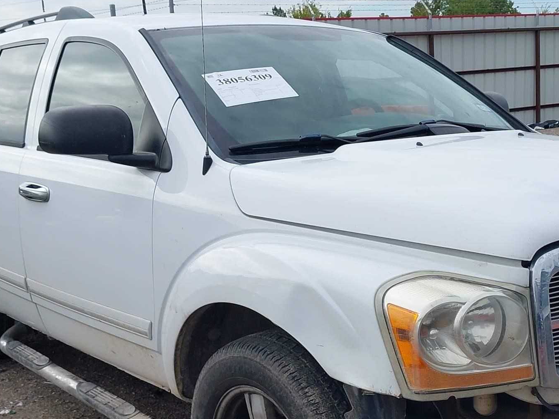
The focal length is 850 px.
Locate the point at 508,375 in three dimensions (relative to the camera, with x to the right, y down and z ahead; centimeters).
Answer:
(60, 44, 218)

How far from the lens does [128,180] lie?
10.9 feet

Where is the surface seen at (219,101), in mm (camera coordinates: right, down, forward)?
(-216, -393, 3173)

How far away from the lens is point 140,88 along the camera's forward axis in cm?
336

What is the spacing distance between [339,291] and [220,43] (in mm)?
1523

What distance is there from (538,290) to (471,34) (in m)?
18.9

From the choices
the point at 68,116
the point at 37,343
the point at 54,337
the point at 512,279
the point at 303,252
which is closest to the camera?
the point at 512,279

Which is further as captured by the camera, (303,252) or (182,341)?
(182,341)

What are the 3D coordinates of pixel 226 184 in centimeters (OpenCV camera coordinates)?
(-17, -8, 289)

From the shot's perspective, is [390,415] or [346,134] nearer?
[390,415]

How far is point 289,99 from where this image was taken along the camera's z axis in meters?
3.29

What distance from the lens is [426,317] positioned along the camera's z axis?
215 centimetres

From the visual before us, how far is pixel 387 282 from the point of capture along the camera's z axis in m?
2.28

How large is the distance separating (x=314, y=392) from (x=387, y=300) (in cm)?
42

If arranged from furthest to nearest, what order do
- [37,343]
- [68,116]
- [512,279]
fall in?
[37,343], [68,116], [512,279]

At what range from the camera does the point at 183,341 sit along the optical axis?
309 centimetres

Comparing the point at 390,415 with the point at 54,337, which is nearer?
the point at 390,415

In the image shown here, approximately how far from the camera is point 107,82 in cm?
362

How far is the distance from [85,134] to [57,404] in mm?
2207

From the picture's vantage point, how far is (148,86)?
3.30 meters

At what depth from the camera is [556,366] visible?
2.20m

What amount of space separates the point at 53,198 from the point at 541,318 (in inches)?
91.1

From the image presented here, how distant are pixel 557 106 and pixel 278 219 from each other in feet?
68.4
